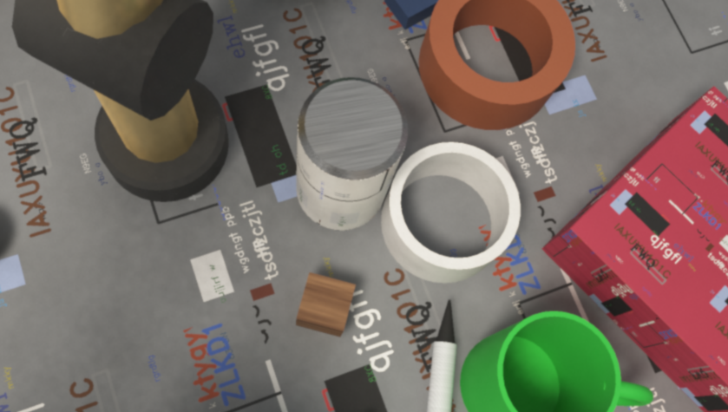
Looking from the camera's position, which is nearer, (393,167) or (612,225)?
(393,167)

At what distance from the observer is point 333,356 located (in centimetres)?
51.4

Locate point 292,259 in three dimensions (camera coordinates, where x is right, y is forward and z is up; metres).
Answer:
(-0.051, 0.531, -0.039)

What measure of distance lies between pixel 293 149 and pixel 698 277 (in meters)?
0.30

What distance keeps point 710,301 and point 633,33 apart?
0.24 metres

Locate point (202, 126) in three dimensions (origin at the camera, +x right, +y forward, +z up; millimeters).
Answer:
(-114, 517, 56)

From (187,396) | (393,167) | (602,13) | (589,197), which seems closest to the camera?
(393,167)

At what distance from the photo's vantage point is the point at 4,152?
0.53m

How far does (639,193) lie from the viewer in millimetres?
506

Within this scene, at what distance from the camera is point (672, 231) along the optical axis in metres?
0.50

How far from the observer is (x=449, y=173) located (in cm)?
55.7

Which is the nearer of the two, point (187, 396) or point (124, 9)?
point (124, 9)

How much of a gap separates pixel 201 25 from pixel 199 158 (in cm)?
13.8

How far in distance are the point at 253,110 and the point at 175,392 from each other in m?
0.21

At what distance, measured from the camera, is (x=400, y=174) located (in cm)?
50.7

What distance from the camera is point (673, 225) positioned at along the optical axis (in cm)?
50.2

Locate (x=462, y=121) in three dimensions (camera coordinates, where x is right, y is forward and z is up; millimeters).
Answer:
(77, 572, 65)

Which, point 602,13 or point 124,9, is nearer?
point 124,9

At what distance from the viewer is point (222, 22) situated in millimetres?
581

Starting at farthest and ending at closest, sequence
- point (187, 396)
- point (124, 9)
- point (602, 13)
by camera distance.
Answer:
point (602, 13), point (187, 396), point (124, 9)

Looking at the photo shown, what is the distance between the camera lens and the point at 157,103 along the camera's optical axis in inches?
15.28

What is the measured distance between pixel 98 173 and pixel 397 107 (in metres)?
0.24

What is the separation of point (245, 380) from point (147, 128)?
0.18 metres
